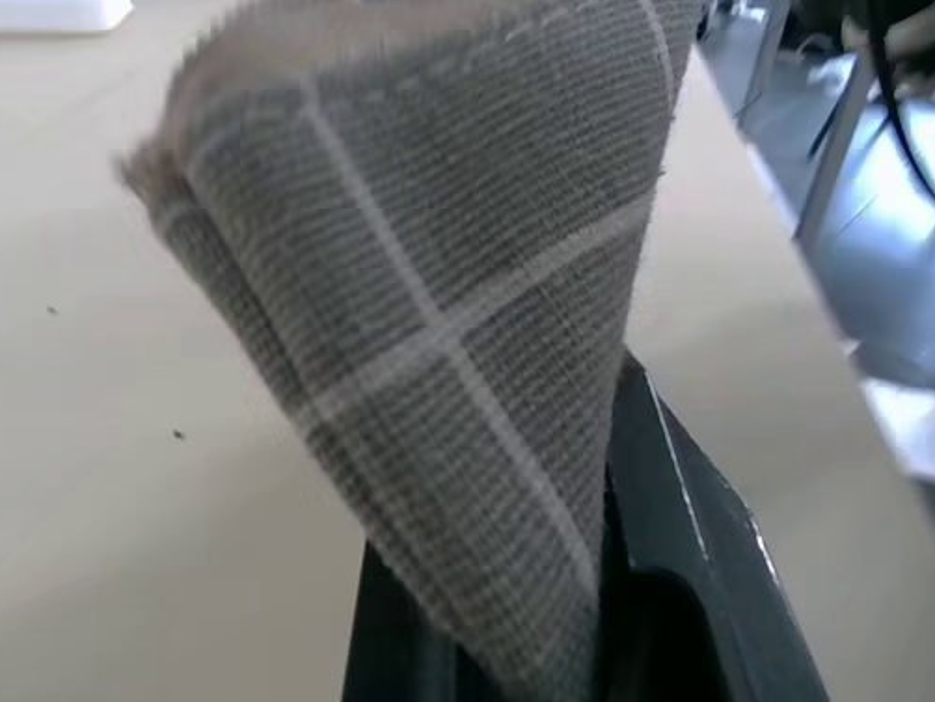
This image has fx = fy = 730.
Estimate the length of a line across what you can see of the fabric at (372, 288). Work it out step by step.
Physical size ≈ 3.6 cm
Edges: (178, 257), (623, 329)
Size in the image = sqrt((623 - 178)^2 + (329 - 257)^2) = 451 px
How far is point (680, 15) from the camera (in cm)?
6.5
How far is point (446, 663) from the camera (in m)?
0.055
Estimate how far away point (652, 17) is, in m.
0.063
